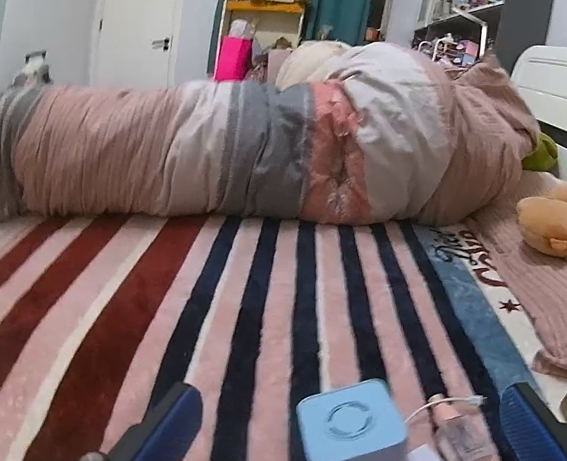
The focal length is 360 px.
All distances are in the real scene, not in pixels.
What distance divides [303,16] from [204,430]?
9.267 feet

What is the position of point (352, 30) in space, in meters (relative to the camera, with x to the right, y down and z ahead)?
(0.462, -1.621, 2.487)

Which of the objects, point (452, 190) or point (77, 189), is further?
point (452, 190)

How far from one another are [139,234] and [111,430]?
38.0cm

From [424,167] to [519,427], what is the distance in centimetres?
55.5

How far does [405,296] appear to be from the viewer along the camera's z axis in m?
0.48

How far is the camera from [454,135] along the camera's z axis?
555 millimetres

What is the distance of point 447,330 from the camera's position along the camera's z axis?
1.346 ft

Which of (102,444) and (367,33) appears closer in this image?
(102,444)

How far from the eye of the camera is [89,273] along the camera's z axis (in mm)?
467

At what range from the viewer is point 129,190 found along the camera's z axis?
1.906 feet

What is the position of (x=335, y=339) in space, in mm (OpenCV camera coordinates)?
(59, 125, 390)

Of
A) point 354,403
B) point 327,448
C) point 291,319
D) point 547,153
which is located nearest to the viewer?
point 327,448

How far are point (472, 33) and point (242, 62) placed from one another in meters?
1.59

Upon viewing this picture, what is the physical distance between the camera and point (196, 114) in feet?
1.92

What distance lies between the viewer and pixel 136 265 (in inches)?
19.76

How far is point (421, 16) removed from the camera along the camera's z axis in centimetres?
231.0
